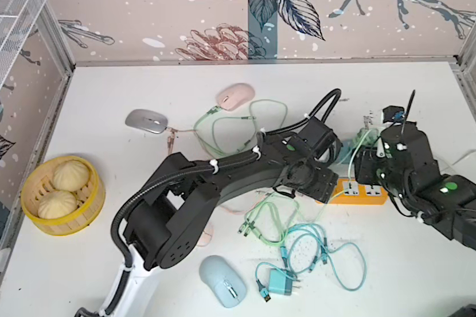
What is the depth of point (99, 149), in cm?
104.6
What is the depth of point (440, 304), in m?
0.815
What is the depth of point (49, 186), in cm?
95.3
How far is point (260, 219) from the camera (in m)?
0.924
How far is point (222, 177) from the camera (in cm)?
57.0
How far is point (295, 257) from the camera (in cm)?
86.7
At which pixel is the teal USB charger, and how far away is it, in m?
(284, 282), 0.812 m
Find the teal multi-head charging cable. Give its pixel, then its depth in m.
(305, 249), 0.880 m
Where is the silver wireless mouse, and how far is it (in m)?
(152, 121), 1.080 m
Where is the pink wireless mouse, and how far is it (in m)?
(231, 96), 1.115 m
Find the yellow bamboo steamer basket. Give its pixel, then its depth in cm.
(63, 195), 90.6 cm
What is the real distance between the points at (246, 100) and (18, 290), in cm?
66.7
